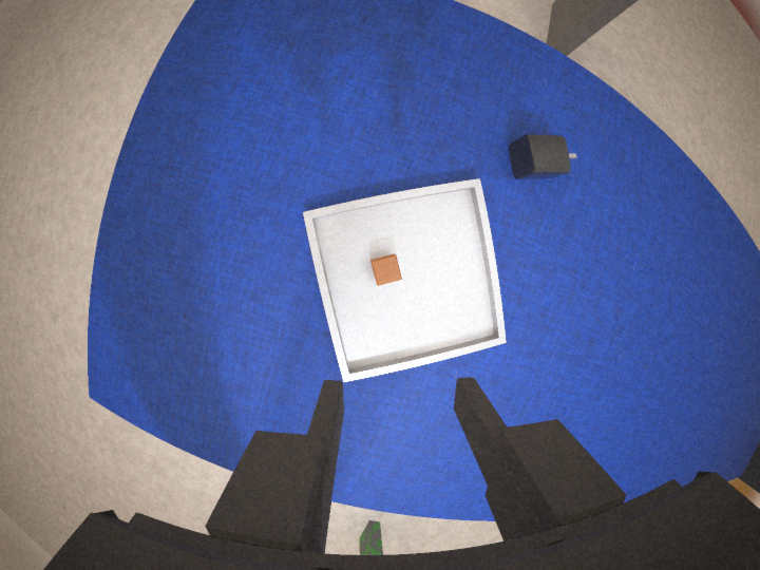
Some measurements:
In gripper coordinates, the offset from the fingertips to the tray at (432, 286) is 1.7 inches right, 0.4 inches up and 6.9 inches forward.
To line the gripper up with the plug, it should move 5.2 inches right and 5.1 inches up.
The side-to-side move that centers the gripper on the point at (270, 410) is 4.5 inches left.
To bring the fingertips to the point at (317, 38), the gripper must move 2.6 inches left, 10.3 inches up and 7.1 inches forward.
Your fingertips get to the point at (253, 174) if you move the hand 4.7 inches left, 4.6 inches up and 6.8 inches forward.
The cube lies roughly 6.1 inches from the fingertips.
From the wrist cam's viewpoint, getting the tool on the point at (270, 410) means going down.
